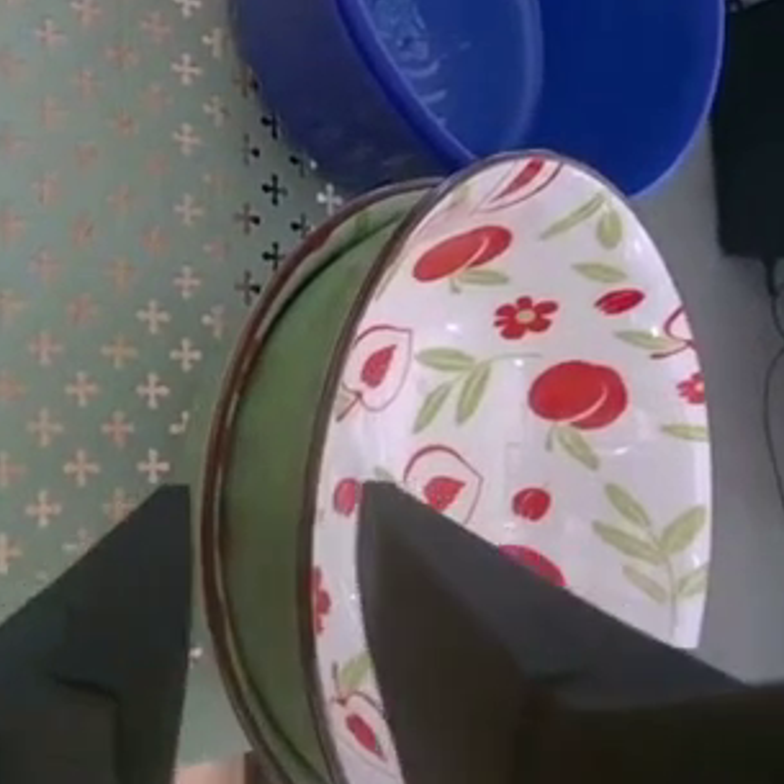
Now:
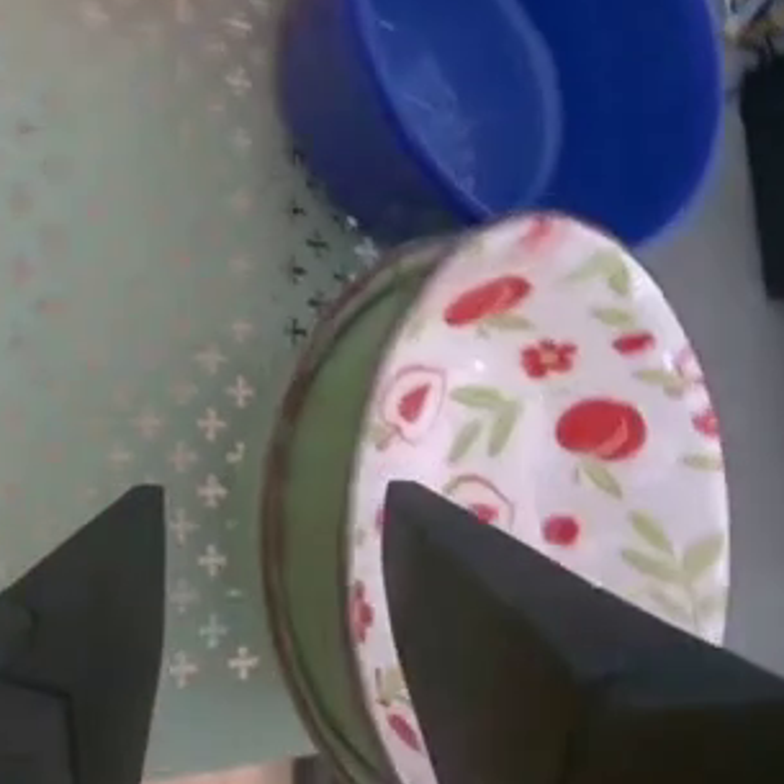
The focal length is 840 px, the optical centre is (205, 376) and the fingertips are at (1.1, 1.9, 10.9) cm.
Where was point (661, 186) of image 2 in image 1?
[656, 132]
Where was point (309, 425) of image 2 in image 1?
[261, 395]
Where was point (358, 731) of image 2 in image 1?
[304, 731]
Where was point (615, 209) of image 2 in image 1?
[606, 155]
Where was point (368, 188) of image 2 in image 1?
[332, 128]
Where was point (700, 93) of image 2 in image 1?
[702, 33]
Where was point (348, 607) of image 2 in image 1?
[308, 596]
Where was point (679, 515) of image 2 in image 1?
[659, 487]
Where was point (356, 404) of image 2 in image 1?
[318, 375]
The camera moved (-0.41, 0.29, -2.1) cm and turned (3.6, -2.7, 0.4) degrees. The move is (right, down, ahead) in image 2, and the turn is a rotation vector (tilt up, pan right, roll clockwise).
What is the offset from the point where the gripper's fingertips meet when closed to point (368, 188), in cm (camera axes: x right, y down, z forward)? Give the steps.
Same point in image 1: (332, 128)
Lens distortion: small
Corrected for the turn = (332, 128) rotated by (-3.6, 2.7, -0.4) degrees = (369, 182)
Parallax in y = 182 − 188 = -6 px, too small to triangulate
Depth by eye ≈ 20.3 cm
Right of the camera = (x − centre x) × depth / focal length = (368 − 205) × 20.3 / 840 = 3.9 cm
Down from the camera = (y − centre y) × depth / focal length = (188 − 376) × 20.3 / 840 = -4.5 cm
From the fingertips = (right, down, depth) − fingertips = (3.9, -4.5, 20.3) − (1.1, 1.9, 10.9) = (2.8, -6.4, 9.4) cm
Between the fingers? no
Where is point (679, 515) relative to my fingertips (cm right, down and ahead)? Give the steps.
Same point in image 1: (659, 487)
Lens distortion: small
Corrected for the turn = (659, 487) rotated by (-3.6, 2.7, -0.4) degrees = (718, 542)
Parallax in x = 718 − 679 = 39 px
Pixels from centre = 718 − 205 = 513 px
Depth = (focal length × move right − pixels from centre × move ahead) / parallax = (840 × (-0.41) − 513 × (-2.1)) / 39 = (-344.4 − (-1077.3)) / 39 = 732.9 / 39 = 18.8 cm
Right of the camera ≈ 10.7 cm
Down from the camera ≈ 3.2 cm
From the fingertips = (right, down, depth) − fingertips = (10.7, 3.2, 18.8) − (1.1, 1.9, 10.9) = (9.6, 1.3, 7.9) cm
Between the fingers? no
